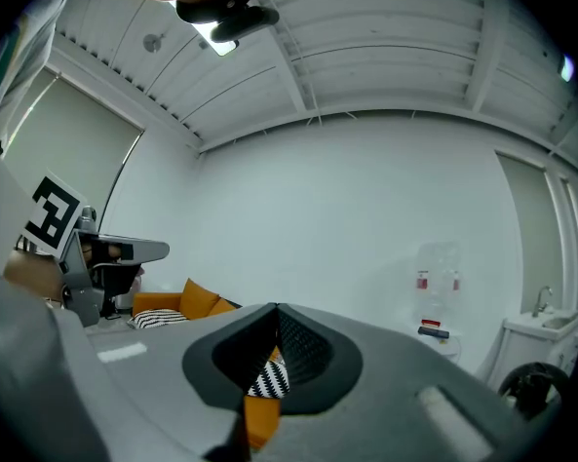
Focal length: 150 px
Query: Distance, the point @ (160, 319) to point (397, 197), in cm?
Result: 211.3
Query: What distance separates point (289, 250) from the camera, in cm?
Result: 113.0
Query: Give me the depth of point (353, 180). (in cm)
Result: 108.8
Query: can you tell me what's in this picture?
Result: it's a wide-angle view of a white-walled room with an orange sofa, a sink on the right, some grey equipment with a black and white marker on the left, and dark gripper parts up close.
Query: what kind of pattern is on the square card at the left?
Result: it has a blocky black and white pattern, like a fiducial marker.
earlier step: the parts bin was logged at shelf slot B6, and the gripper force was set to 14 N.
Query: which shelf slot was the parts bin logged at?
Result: the parts bin was logged at slot B6.
Query: Is the point @ (160, 319) in excess of 40 centimeters from the lens? Write 1 for yes and 0 for no.
Result: 1
